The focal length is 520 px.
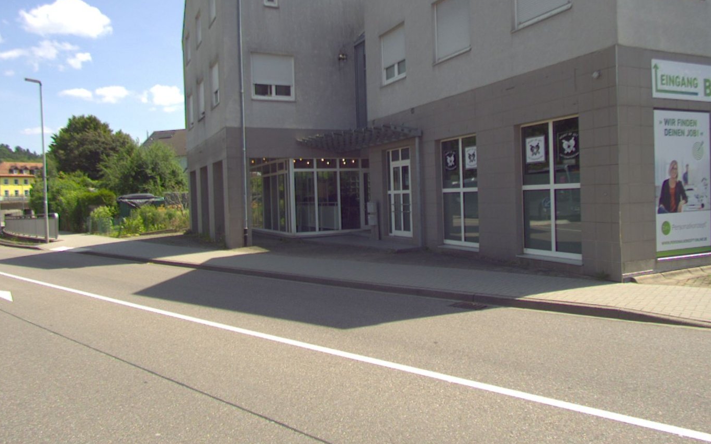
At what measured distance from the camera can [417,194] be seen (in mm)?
13357

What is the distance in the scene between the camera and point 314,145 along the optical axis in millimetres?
16666

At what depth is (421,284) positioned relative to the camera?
354 inches

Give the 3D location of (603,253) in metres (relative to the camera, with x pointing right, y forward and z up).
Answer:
(4.06, 8.70, -0.50)

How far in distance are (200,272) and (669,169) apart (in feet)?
33.3

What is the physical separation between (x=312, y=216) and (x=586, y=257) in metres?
12.4

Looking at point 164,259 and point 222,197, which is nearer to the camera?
point 164,259

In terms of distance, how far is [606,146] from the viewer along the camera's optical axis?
8.51 meters

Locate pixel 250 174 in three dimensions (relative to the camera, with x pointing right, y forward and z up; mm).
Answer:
(-3341, 16378, 1462)

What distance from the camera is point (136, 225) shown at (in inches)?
1234

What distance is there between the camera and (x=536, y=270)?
386 inches

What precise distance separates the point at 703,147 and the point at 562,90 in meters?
2.63

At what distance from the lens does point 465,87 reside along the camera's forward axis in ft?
38.1

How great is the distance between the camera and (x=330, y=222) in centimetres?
1840

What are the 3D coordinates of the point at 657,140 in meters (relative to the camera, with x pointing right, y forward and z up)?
(4.96, 8.66, 1.31)

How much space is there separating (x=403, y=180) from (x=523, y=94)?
5182mm

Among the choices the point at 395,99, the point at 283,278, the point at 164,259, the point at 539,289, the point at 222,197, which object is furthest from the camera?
the point at 222,197

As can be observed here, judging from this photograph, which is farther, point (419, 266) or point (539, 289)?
point (419, 266)

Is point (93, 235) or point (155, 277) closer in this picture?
point (155, 277)

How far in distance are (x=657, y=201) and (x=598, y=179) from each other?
1.00 m

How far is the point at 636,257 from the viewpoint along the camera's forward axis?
8470 mm

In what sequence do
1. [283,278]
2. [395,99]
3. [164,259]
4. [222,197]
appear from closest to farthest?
1. [283,278]
2. [395,99]
3. [164,259]
4. [222,197]

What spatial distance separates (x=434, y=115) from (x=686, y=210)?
5777mm
